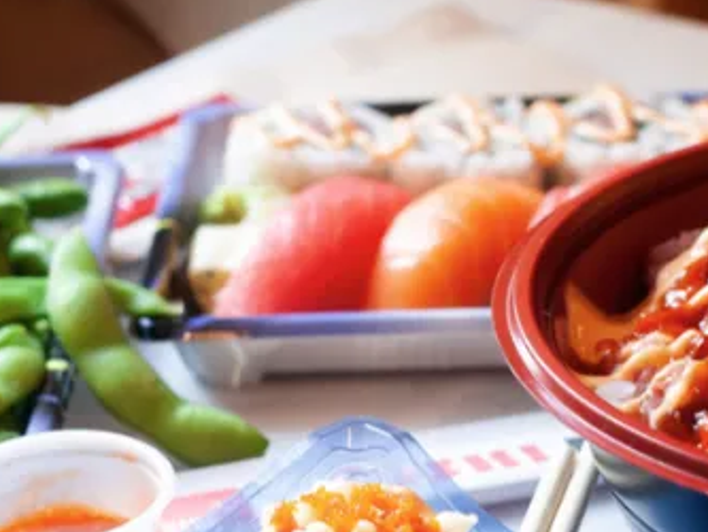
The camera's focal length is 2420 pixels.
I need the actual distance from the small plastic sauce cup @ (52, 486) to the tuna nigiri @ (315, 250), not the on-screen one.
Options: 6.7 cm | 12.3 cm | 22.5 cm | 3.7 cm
12.3 cm

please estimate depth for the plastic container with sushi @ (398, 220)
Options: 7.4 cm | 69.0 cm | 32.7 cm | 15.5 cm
69.0 cm

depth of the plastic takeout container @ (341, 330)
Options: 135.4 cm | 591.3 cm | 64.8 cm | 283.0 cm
64.8 cm

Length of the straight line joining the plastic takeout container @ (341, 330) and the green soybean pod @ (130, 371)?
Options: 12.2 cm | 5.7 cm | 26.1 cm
5.7 cm

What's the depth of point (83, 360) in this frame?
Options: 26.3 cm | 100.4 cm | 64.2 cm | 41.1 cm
64.2 cm

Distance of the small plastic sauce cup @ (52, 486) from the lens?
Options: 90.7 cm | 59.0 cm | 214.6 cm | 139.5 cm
59.0 cm

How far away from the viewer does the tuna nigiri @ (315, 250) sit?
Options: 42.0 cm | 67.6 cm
67.6 cm

